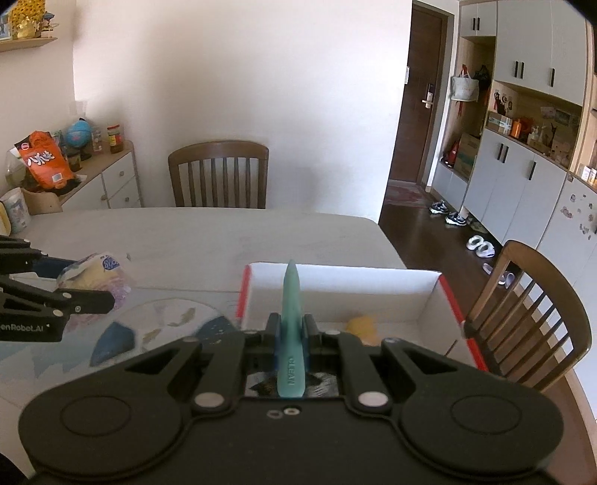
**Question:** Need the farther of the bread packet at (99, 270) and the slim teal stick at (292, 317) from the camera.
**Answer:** bread packet

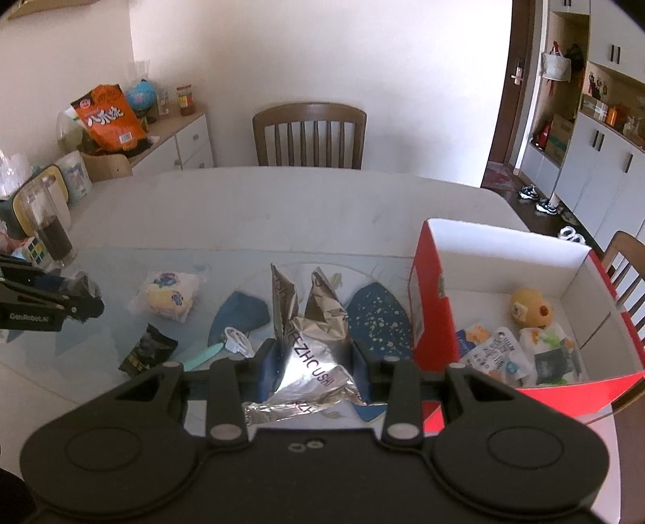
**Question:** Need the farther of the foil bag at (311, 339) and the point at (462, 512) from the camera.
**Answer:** foil bag at (311, 339)

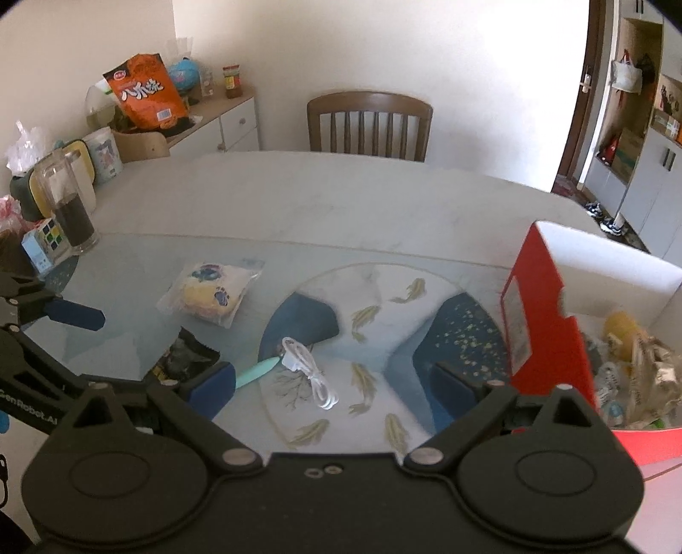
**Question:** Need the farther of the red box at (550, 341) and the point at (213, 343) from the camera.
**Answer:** point at (213, 343)

